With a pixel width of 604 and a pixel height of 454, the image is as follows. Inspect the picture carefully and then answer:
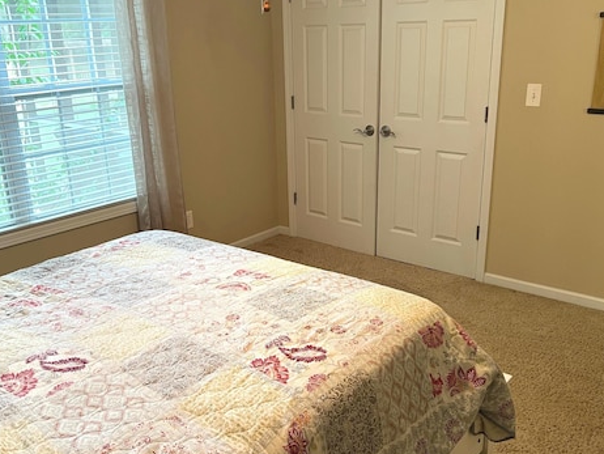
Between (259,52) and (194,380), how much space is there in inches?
126

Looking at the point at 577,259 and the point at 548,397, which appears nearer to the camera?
the point at 548,397

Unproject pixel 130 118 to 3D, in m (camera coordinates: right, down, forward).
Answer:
(-0.98, -0.62, 3.47)

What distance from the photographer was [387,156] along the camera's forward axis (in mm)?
3991

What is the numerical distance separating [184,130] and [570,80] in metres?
2.24

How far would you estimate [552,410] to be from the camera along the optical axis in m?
2.52

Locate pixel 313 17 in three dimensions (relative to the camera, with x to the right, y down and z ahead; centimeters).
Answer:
(7, -139, 408)

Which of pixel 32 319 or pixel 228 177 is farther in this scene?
pixel 228 177

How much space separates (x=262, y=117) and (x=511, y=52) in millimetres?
1766

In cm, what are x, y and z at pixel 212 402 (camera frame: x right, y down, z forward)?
(-20, 40, 137)

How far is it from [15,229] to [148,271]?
134 centimetres

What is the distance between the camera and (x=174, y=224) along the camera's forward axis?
3.77 metres

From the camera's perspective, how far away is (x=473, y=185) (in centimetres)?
366

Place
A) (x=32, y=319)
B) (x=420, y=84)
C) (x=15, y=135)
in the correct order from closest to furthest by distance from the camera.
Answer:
(x=32, y=319)
(x=15, y=135)
(x=420, y=84)

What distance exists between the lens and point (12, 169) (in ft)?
10.2

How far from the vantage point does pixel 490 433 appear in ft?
6.44

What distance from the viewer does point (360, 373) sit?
152cm

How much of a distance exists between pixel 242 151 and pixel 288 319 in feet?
8.80

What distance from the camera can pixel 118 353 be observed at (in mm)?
1596

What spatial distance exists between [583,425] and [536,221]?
4.41ft

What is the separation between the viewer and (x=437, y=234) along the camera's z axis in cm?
390

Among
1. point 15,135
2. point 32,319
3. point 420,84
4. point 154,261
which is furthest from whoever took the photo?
point 420,84

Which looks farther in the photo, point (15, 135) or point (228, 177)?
point (228, 177)
